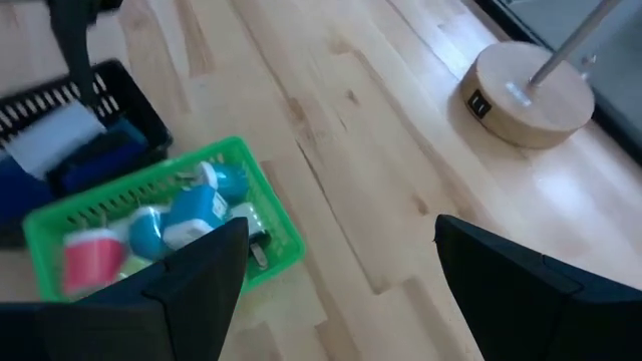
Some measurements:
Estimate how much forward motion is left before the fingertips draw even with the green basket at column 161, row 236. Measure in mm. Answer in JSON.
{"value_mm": 98}
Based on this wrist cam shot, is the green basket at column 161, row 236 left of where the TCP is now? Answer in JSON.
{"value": true}
